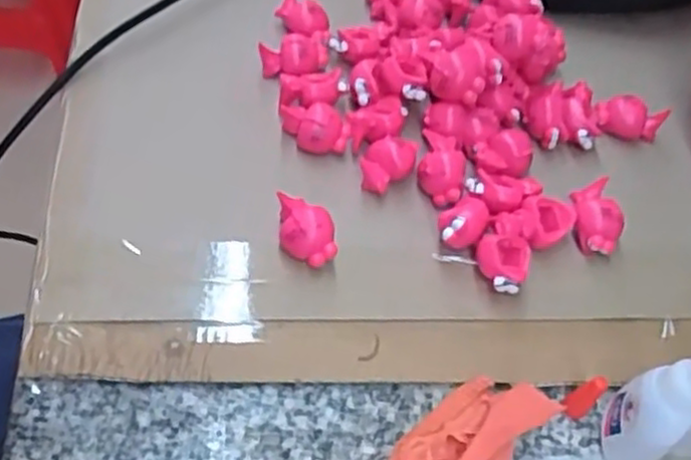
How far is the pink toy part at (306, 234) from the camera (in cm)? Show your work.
Edges: (278, 192), (321, 267)
Actual size ≈ 4.1 cm
Size in pixels = √((321 − 278)² + (267 − 192)²) = 86 px
Focal length ≈ 760 px
Distance from the camera = focal length × actual size / size in pixels = 760 × 4.1 / 86 = 36.2 cm
